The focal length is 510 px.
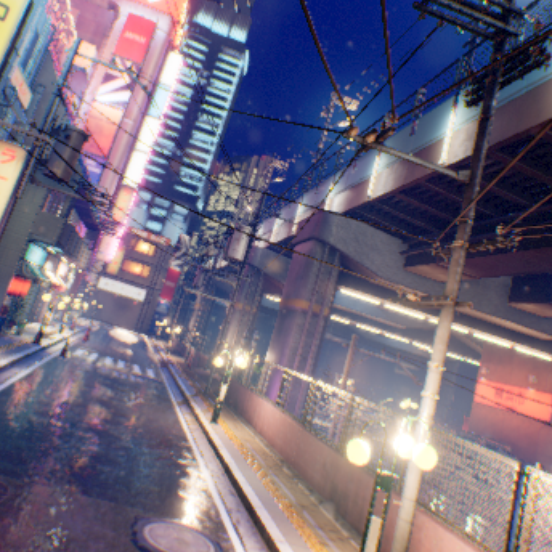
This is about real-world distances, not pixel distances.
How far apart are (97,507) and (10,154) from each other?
545 inches

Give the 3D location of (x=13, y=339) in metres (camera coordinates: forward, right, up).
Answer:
(21.21, -11.05, -2.55)

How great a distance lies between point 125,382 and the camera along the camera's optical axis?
20715mm

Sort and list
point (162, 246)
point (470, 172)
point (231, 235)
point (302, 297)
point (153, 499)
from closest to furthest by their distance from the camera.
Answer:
point (470, 172) → point (153, 499) → point (302, 297) → point (231, 235) → point (162, 246)

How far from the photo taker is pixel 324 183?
1060 inches

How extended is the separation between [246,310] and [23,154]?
21.5 metres

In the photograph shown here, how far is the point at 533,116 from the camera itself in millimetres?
12264

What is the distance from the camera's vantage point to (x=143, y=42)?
42.8 metres

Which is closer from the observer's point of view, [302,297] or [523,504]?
[523,504]

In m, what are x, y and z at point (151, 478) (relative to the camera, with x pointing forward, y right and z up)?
(9.97, -2.38, -3.72)

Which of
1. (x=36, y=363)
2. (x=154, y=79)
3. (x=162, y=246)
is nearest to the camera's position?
(x=36, y=363)

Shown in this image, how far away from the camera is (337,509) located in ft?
35.9

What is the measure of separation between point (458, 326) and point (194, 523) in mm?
20999

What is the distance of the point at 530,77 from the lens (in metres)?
12.7

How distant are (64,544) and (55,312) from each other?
3191cm

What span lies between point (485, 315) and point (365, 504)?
56.7 ft

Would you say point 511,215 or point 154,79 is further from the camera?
point 154,79

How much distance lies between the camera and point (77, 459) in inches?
380

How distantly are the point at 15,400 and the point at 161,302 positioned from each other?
57.0m

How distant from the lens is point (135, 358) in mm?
31495

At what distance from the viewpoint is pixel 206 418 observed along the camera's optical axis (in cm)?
1718

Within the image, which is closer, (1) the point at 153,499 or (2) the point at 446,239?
(1) the point at 153,499

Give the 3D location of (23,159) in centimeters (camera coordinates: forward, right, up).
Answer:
(1727, -901, 418)
